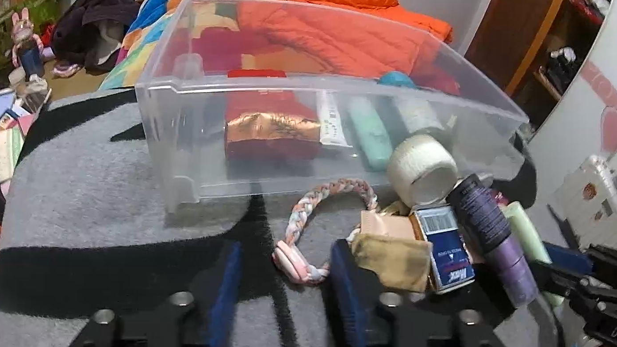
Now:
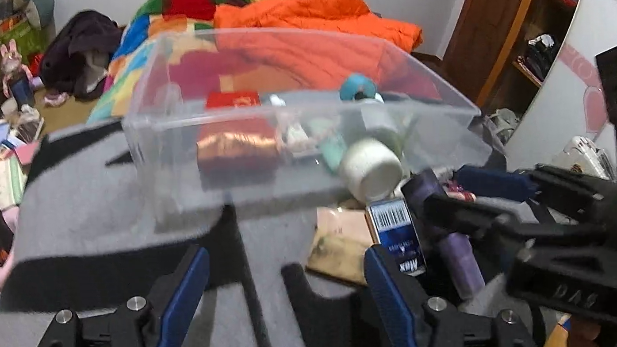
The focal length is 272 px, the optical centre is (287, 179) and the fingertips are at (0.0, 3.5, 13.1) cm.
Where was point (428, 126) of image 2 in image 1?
[467, 130]
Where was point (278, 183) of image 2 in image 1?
[315, 177]
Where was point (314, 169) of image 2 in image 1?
[354, 165]
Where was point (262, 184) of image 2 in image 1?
[297, 176]
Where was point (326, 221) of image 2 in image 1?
[371, 226]
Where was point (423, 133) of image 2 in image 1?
[461, 136]
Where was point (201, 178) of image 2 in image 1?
[226, 162]
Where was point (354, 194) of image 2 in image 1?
[402, 198]
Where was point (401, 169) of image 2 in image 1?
[456, 174]
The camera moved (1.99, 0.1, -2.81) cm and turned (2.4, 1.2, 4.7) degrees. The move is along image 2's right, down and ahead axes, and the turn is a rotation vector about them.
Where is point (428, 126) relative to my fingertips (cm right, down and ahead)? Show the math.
Same point in image 1: (467, 130)
Lens distortion: too large to triangulate
Depth by eye: about 17.9 cm
Right of the camera: about 10.4 cm
Down from the camera: about -3.9 cm
From the fingertips = (right, down, depth) - fingertips = (10.4, -3.9, 17.9) - (0.0, 3.5, 13.1) = (10.4, -7.4, 4.8) cm
Is that point where the fingertips would close? no
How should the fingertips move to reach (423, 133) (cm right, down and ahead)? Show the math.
Same point in image 1: (461, 136)
Lens distortion: too large to triangulate
Depth by eye: about 18.3 cm
Right of the camera: about 10.1 cm
Down from the camera: about -3.4 cm
From the fingertips = (right, down, depth) - fingertips = (10.1, -3.4, 18.3) - (0.0, 3.5, 13.1) = (10.1, -6.9, 5.2) cm
Is that point where the fingertips would close? no
